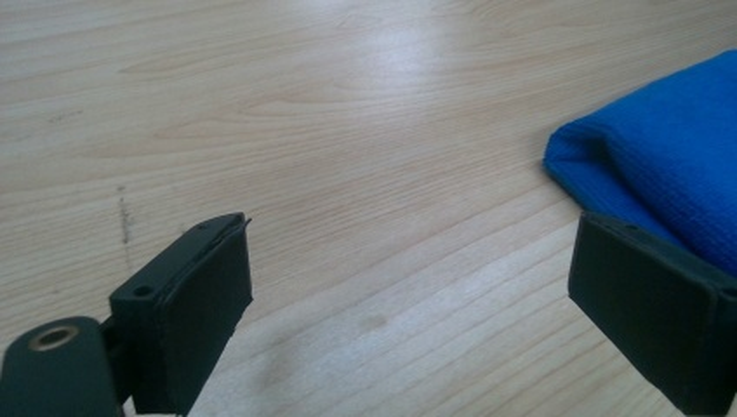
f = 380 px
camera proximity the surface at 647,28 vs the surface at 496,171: The surface at 496,171.
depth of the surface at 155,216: 15cm.
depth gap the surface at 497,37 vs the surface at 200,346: 17cm.
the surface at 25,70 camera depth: 20cm.
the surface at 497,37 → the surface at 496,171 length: 12cm.
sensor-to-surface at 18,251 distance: 14cm.
